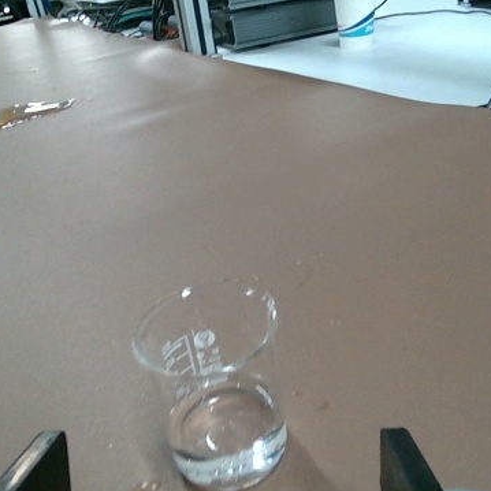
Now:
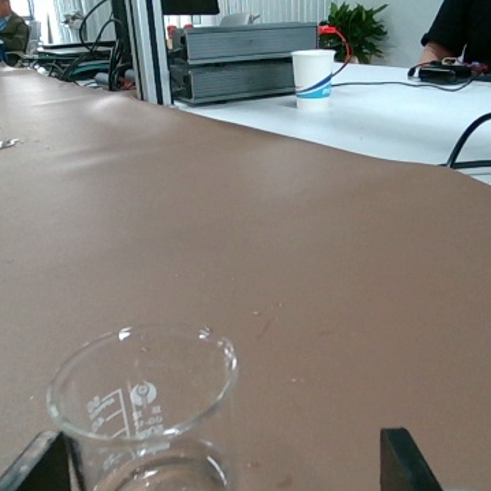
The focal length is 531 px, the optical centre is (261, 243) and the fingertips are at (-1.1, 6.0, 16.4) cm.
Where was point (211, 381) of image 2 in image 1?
[258, 328]
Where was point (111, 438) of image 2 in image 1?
[181, 374]
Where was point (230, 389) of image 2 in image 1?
[271, 336]
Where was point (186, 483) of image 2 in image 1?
[242, 407]
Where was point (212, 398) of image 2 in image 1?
[259, 342]
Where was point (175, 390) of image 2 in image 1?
[230, 334]
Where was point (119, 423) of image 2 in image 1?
[187, 362]
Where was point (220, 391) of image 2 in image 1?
[264, 337]
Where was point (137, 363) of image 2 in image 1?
[198, 314]
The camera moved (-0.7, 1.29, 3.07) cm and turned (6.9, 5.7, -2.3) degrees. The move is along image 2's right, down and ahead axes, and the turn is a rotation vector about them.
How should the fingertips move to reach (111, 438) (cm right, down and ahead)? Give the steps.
Match in image 1: (181, 374)
Lens distortion: small
Corrected for the turn = (181, 374) rotated by (-6.9, -5.7, 2.3) degrees = (115, 443)
Shift in y = 443 - 438 = 5 px, too small to triangulate
Depth ≈ 14.9 cm
Right of the camera = (x - centre x) * depth / focal length = (111 - 261) * 14.9 / 531 = -4.2 cm
Down from the camera = (y - centre y) * depth / focal length = (438 - 243) * 14.9 / 531 = 5.5 cm
From the fingertips = (right, down, depth) - fingertips = (-4.2, 5.5, 14.9) - (-1.1, 6.0, 16.4) = (-3.1, -0.5, -1.5) cm
Would the fingertips close on that exact spot? maybe
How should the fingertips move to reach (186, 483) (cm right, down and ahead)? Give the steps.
Match in image 1: (242, 407)
Lens distortion: small
Corrected for the turn = (242, 407) rotated by (-6.9, -5.7, 2.3) degrees = (178, 480)
Shift in x = 178 - 186 = -8 px, too small to triangulate
Depth ≈ 16.2 cm
Right of the camera = (x - centre x) * depth / focal length = (186 - 261) * 16.2 / 531 = -2.3 cm
Down from the camera = (y - centre y) * depth / focal length = (483 - 243) * 16.2 / 531 = 7.3 cm
From the fingertips = (right, down, depth) - fingertips = (-2.3, 7.3, 16.2) - (-1.1, 6.0, 16.4) = (-1.2, 1.3, -0.2) cm
Would the fingertips close on that exact spot? maybe
